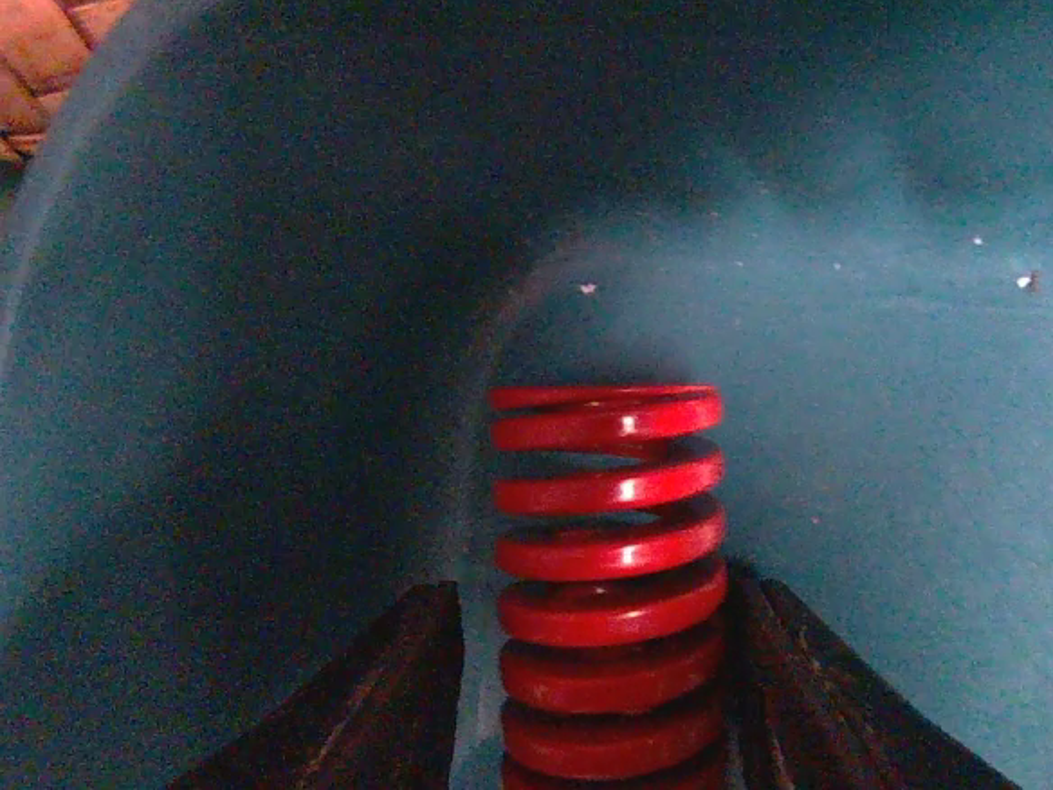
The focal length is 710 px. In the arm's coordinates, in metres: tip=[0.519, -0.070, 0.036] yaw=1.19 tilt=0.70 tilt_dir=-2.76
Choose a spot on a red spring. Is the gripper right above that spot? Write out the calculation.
Red spring: pixel (610, 659)
Where the gripper would land: (594, 613)
Offset right in the picture ≈ 0.010 m
Offset up in the picture ≈ 0.000 m
Picture right, in the arm's axes = (cos(yaw), sin(yaw)) = (cos(1.19), sin(1.19)) = (0.372, 0.928)
Picture up, in the arm's axes = (-sin(yaw), cos(yaw)) = (-0.928, 0.372)
Move = offset right × picture right + offset up × picture up = 0.010 × (0.372, 0.928) + 0.000 × (-0.928, 0.372) = (0.004, 0.009) m
New position = tip + move = (0.519, -0.070) + (0.004, 0.009) = (0.523, -0.061) m
Distance to move = √(0.004² + 0.009²) = 0.010 m
Lined up (within 0.02 m)? 0.010 < 0.02, so yes
